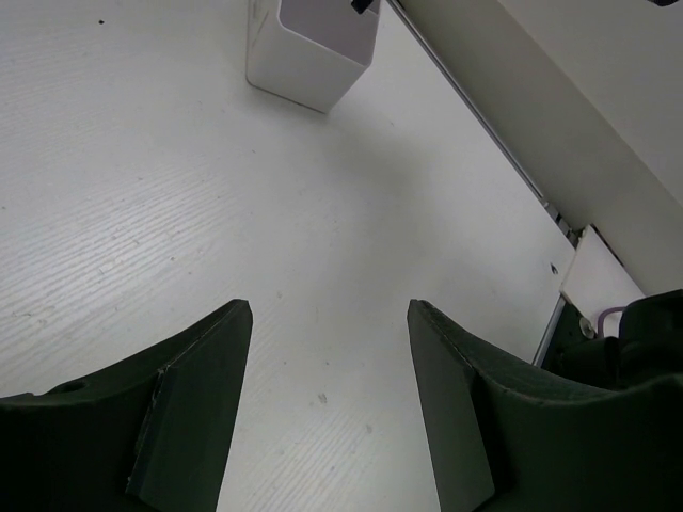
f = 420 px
Distance of pixel x=425, y=472 from the lens? No need to be exact. 34 cm
Taking 14 cm as the threshold, is pixel x=273, y=351 beyond it from the camera? True or false? true
depth of pixel x=546, y=121
No need to be exact. 63 cm
How far is pixel x=544, y=307 from where the picture was taken? No need to be exact. 52 cm
Let me know the depth of pixel x=4, y=315. No need to be exact. 23 cm
Depth estimate for pixel x=69, y=219, please. No need to be exact. 26 cm
How far off is pixel x=546, y=121 from pixel x=273, y=351? No need to be exact. 56 cm
Check whether the distance from the camera to pixel x=102, y=66 is below 40 cm. True or false? true
